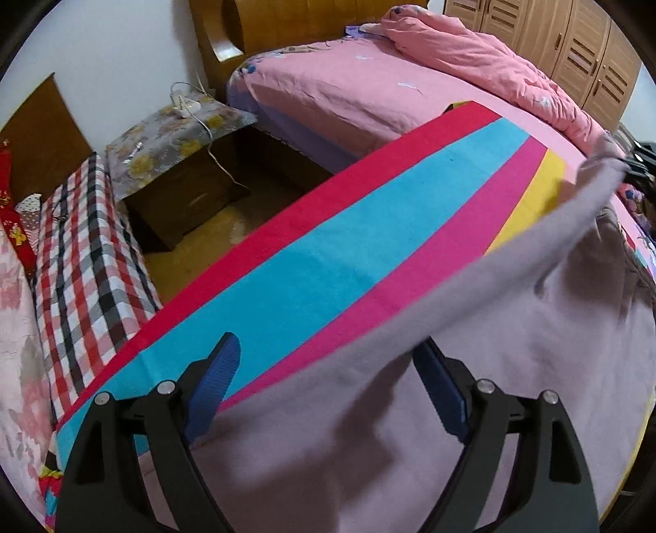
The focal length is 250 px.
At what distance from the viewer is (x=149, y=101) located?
0.701 meters

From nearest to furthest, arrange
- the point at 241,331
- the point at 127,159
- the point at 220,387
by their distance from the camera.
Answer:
the point at 220,387 → the point at 241,331 → the point at 127,159

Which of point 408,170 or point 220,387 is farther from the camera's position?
point 408,170

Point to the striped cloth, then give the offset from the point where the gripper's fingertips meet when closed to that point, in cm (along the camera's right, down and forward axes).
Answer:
(328, 246), offset (0.1, -5.3, 5.3)

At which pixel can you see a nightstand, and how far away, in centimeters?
(176,163), 67.1 centimeters

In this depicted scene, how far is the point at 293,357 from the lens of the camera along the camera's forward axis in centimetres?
14.6

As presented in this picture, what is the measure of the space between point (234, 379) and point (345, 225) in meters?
0.135

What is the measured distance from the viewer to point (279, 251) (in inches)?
7.19

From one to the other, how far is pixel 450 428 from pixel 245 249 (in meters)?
0.172

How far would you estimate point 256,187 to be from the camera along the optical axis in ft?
3.564

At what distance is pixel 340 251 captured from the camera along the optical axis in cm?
18.1

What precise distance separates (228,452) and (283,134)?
864 mm

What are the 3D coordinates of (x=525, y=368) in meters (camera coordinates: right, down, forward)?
(0.126, 0.062, 0.115)

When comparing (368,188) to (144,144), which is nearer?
(368,188)

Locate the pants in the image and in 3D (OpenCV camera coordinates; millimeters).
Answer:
(491, 369), at (99, 59, 120)

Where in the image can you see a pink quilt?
(472, 53)

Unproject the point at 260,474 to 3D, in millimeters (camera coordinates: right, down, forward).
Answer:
(-35, 107, 99)

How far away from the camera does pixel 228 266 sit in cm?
17.8

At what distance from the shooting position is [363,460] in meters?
0.103

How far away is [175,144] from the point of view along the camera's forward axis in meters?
0.633

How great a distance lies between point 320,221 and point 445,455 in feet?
0.599
